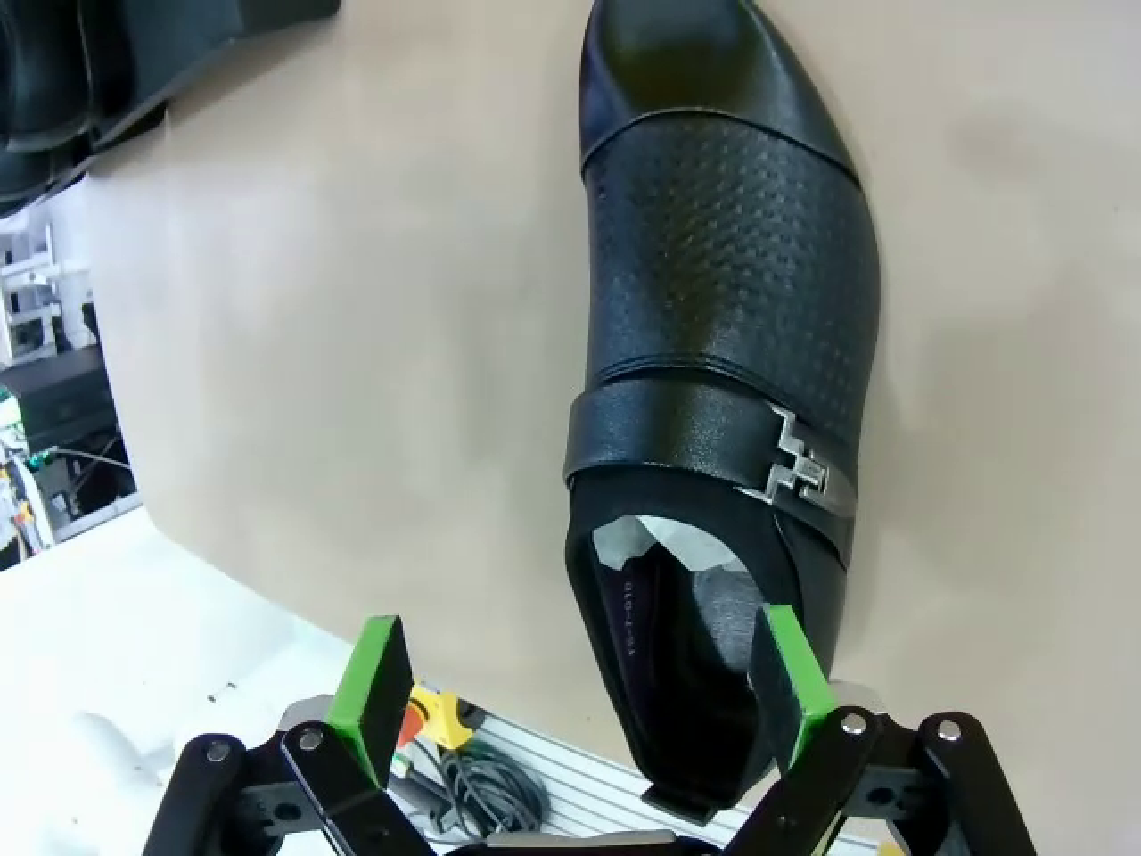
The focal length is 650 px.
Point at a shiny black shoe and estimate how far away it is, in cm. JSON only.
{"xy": [719, 411], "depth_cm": 15.9}
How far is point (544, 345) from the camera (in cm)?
27.1
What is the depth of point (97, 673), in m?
0.595
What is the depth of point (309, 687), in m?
0.622
